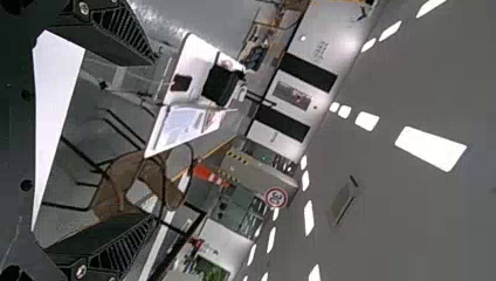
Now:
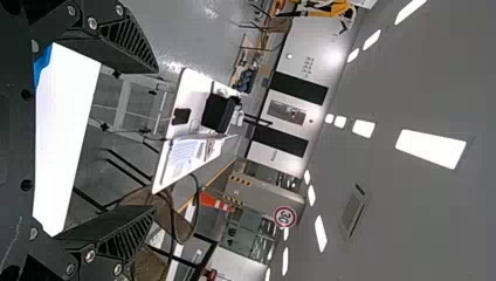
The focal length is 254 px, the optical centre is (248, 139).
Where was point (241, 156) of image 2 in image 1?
[241, 133]
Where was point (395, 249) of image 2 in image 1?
[378, 242]
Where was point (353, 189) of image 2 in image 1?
[347, 179]
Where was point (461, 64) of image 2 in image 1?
[477, 67]
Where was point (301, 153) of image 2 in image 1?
[301, 139]
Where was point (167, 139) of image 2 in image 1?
[164, 105]
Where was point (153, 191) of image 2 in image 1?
[146, 155]
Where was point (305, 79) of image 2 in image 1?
[316, 63]
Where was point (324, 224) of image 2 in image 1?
[313, 209]
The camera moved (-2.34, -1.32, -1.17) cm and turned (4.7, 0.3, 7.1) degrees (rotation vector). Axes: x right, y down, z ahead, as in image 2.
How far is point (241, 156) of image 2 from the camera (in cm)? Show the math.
Same point in image 1: (241, 133)
Lens distortion: small
With the camera's turn undone = (241, 133) rotated by (-4.7, -0.3, -7.1) degrees = (240, 155)
Parallax in x = 240 - 241 = -1 px, too small to triangulate
Depth: about 942.6 cm
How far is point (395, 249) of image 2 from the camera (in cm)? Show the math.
Same point in image 1: (378, 242)
Lens distortion: small
With the camera's turn undone = (378, 242) rotated by (-4.7, -0.3, -7.1) degrees = (394, 249)
Parallax in x = 394 - 395 = -1 px, too small to triangulate
Depth: about 271.2 cm
